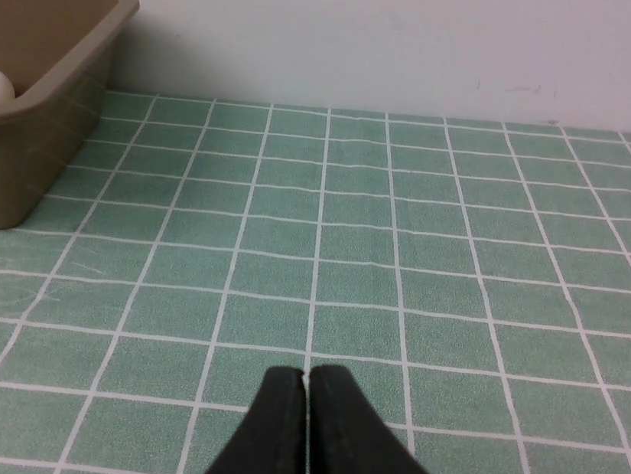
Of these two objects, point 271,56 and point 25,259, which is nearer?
point 25,259

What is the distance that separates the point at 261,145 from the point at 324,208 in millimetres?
96

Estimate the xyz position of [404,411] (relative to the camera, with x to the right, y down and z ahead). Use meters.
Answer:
(0.041, 0.081, 0.323)

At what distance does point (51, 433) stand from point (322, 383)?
0.230 m

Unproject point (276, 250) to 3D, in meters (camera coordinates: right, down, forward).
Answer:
(-0.024, 0.008, 0.419)

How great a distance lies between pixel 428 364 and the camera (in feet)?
1.148

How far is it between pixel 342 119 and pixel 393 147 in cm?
6.0

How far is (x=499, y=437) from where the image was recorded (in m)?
0.316

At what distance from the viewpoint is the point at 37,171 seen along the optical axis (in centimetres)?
41.6

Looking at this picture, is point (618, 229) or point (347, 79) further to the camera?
point (347, 79)

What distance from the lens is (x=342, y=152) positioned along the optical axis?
53.1 centimetres

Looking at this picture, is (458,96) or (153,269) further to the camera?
(458,96)

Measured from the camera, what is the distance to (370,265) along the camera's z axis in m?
0.415

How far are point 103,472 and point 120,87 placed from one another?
38.9 centimetres

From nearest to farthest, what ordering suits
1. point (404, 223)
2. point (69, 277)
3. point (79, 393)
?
point (79, 393), point (69, 277), point (404, 223)

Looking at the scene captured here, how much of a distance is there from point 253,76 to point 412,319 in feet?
0.951

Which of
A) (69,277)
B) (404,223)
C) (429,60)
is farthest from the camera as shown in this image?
(429,60)

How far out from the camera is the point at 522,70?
1.869 feet

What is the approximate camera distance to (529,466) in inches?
11.99

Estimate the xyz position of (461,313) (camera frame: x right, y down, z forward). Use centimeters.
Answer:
(8.0, 4.2, 38.5)

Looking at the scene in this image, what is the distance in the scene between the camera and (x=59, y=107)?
41.9cm

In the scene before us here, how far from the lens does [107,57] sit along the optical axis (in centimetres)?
50.4

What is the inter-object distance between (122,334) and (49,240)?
9.7cm
